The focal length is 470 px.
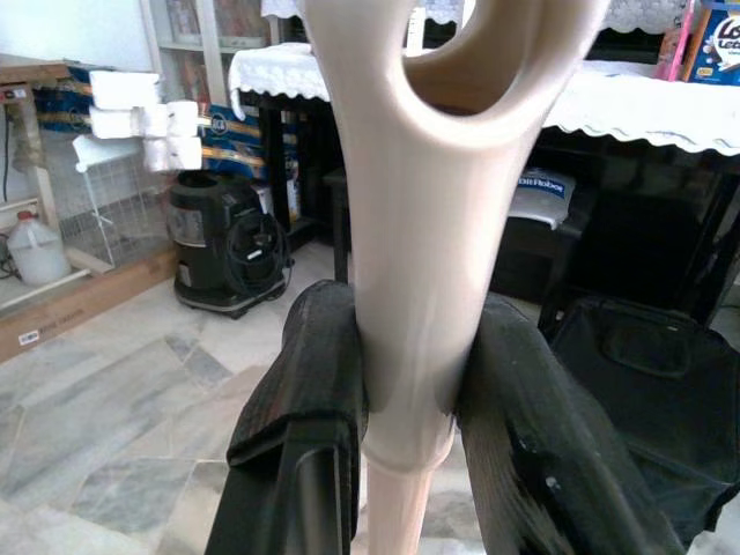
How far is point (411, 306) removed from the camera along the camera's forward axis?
7.0 cm

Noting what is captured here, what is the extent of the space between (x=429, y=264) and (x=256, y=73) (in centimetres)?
136.3

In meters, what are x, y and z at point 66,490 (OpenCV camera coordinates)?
(-0.604, 0.419, 0.899)

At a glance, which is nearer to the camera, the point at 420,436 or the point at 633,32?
the point at 420,436

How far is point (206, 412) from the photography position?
1048mm

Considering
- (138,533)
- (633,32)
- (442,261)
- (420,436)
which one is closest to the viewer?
(442,261)

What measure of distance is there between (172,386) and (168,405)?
2.34 inches

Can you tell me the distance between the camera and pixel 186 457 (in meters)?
0.955

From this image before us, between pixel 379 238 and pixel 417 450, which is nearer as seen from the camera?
pixel 379 238

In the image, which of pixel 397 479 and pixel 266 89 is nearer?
pixel 397 479

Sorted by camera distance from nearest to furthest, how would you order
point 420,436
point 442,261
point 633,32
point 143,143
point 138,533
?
point 442,261
point 420,436
point 138,533
point 633,32
point 143,143

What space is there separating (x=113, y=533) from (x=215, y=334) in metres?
0.535

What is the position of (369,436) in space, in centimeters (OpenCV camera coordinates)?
(-0.1, 3.3, 9.5)

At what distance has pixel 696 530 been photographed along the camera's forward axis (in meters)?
0.810

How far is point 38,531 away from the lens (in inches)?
33.04

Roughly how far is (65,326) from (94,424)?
0.405m

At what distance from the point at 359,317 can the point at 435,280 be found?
0.061ft

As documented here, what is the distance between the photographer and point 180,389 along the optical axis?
1.106 metres

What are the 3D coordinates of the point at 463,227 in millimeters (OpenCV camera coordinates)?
(12, -7, 62)

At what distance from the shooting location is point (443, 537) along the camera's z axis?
32.69 inches

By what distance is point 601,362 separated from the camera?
925mm

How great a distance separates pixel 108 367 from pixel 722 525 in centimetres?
138.9

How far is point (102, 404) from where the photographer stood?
1.066 meters
